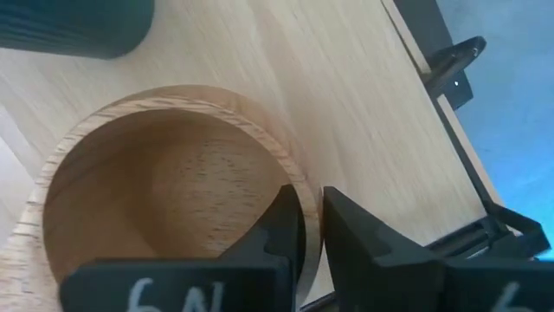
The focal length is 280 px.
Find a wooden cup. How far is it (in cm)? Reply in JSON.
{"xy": [166, 172], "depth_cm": 12.1}
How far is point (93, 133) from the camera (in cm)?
8.1
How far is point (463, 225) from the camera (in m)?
0.15
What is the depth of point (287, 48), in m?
0.14
